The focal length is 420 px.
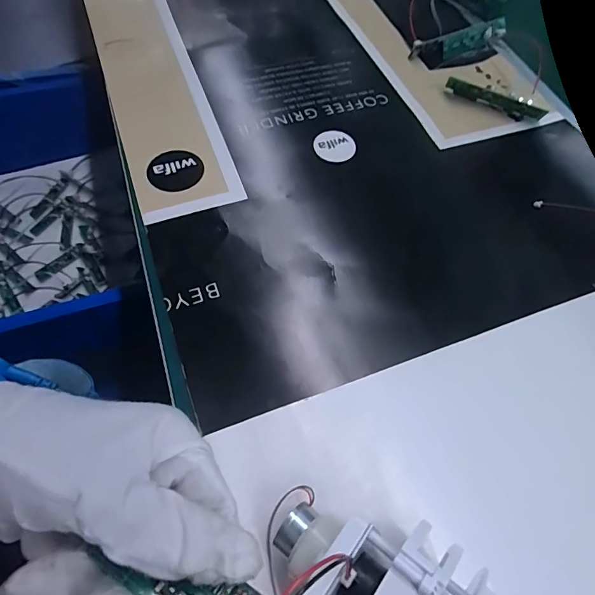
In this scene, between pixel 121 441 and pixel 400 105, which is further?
pixel 400 105

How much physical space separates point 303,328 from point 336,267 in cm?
5.1

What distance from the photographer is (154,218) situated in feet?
0.96

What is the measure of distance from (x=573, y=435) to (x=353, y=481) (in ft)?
0.45

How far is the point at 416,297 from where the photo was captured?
27.5 cm

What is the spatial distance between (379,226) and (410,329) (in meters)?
0.08

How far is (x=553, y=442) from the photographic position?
24.9 centimetres

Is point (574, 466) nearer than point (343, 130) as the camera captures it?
Yes

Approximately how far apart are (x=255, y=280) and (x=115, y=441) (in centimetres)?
14.4

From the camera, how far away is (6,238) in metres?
0.68

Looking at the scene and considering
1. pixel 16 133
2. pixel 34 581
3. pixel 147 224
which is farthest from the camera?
pixel 16 133

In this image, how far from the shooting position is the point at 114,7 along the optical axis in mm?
406

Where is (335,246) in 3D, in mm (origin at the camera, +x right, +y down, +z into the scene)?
(26, -35, 288)

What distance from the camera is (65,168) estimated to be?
0.72 metres

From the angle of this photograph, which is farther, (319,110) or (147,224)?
(319,110)

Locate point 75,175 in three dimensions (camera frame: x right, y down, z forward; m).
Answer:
(-0.380, -0.209, 0.715)

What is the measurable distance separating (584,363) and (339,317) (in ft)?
0.51

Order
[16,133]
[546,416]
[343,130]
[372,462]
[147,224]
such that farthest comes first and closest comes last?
[16,133] → [343,130] → [147,224] → [546,416] → [372,462]

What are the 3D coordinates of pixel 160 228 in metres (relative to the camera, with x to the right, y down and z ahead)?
(-0.096, -0.048, 0.291)

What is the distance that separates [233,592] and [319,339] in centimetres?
14.2

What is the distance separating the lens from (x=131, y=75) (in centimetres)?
39.3

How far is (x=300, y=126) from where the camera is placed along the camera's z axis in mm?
349

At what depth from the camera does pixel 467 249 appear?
0.30 meters
